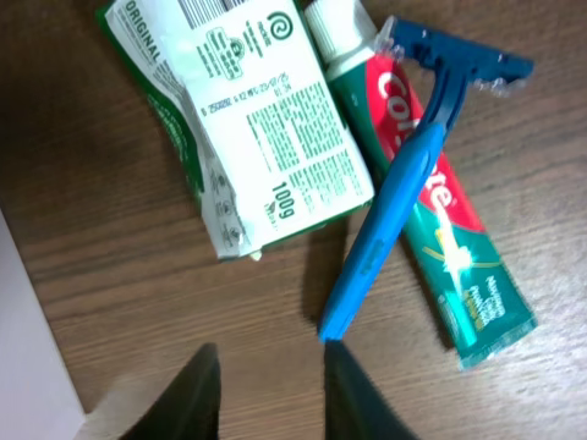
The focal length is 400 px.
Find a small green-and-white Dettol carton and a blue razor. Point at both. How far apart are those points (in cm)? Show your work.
Small green-and-white Dettol carton: pixel (221, 60), depth ≈ 11.4 cm
Blue razor: pixel (466, 62), depth ≈ 10.9 cm
Offset in the image plane ≈ 6.8 cm
Depth offset = 11.4 - 10.9 = 0.5 cm
Total distance = √(offset in the image plane² + depth offset²) = √(6.8² + 0.5²) = 6.8 cm
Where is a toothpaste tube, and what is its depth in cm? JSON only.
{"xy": [486, 312], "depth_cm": 14.6}
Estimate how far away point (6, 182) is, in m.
0.161
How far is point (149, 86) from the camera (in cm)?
12.7
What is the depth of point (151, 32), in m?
0.114
